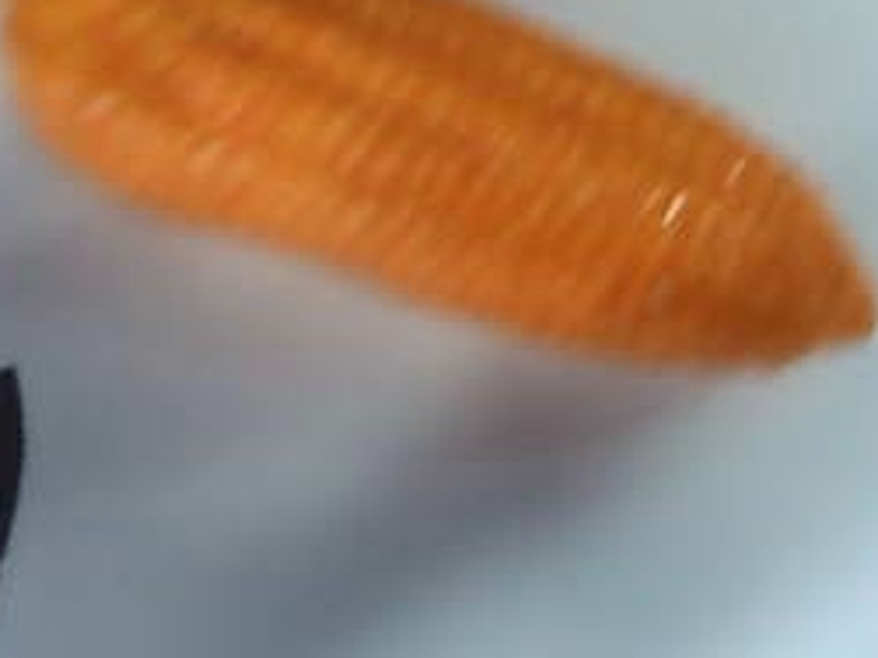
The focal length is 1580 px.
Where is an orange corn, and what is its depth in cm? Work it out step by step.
Position in the image: (267, 82)
Edge pixels: (375, 277), (501, 12)
Apparent size = sqrt((501 - 375)^2 + (277 - 12)^2) = 293 px
Actual size ≈ 4.2 cm
Depth = focal length * actual size / apparent size = 1580 * 4.2 / 293 = 22.6 cm
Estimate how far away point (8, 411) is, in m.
0.119
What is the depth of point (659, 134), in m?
0.223
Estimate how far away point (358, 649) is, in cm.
24.5
